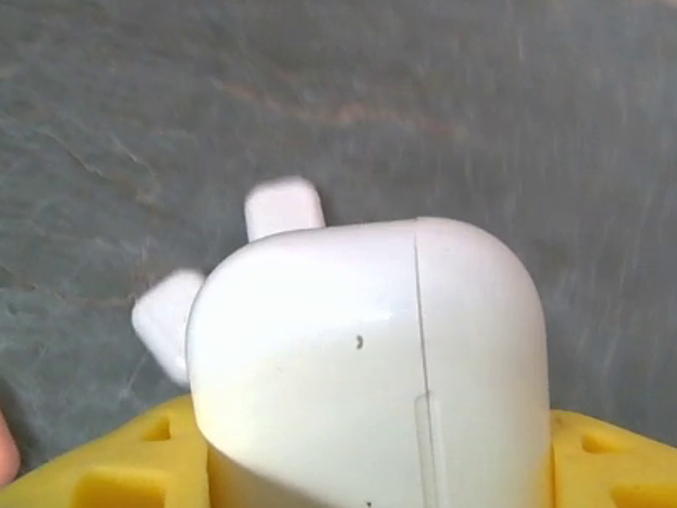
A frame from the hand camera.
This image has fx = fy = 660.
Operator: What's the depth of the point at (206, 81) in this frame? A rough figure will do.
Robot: approx. 46cm
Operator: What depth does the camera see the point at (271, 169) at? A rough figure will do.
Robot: approx. 42cm
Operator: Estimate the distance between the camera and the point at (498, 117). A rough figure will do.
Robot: approx. 44cm
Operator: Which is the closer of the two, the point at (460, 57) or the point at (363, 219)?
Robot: the point at (363, 219)
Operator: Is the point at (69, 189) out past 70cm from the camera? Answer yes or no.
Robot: no
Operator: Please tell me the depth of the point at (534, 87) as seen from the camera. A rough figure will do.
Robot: approx. 45cm
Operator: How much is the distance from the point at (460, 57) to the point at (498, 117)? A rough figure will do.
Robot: approx. 6cm
